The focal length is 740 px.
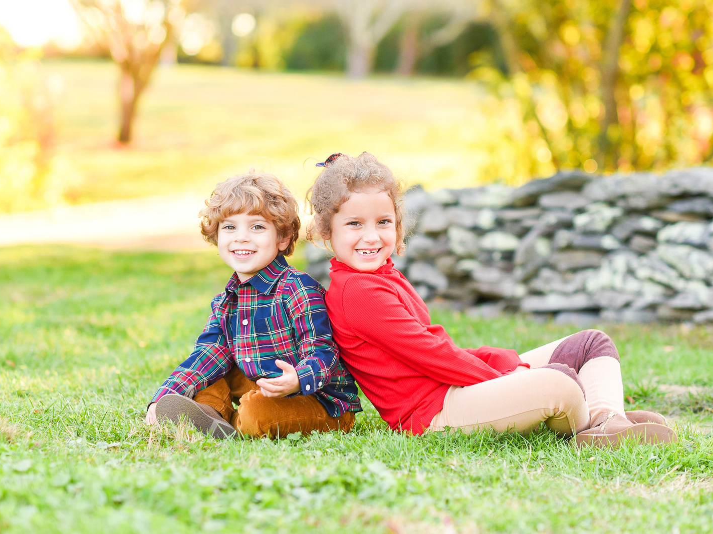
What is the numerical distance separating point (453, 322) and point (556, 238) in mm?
1049

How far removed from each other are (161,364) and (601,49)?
17.6 ft

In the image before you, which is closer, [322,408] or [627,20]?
[322,408]

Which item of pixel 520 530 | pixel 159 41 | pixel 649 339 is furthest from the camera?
pixel 159 41

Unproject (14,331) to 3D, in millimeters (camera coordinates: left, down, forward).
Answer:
(1995, 377, 4303)

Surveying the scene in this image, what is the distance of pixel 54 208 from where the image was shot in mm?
10322

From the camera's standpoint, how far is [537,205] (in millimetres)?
5454

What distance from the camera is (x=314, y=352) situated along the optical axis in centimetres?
257

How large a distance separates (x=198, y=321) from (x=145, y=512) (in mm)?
2963

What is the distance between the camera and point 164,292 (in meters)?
5.74

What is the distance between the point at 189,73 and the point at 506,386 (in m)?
27.1

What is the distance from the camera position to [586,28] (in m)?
6.96

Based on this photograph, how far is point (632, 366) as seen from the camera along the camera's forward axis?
3.79 metres

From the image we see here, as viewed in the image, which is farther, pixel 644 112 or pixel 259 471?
pixel 644 112

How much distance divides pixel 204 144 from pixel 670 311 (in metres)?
13.4

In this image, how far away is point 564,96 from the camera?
719cm

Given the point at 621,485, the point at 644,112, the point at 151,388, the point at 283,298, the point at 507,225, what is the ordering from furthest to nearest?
the point at 644,112, the point at 507,225, the point at 151,388, the point at 283,298, the point at 621,485

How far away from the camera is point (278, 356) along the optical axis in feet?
8.80

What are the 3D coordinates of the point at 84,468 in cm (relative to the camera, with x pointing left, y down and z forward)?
(75, 56, 205)

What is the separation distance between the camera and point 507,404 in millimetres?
2541

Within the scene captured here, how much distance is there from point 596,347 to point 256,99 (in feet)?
68.2

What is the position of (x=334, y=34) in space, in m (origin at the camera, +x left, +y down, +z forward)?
(0.97, -10.23, 32.71)

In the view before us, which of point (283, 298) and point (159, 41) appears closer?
point (283, 298)
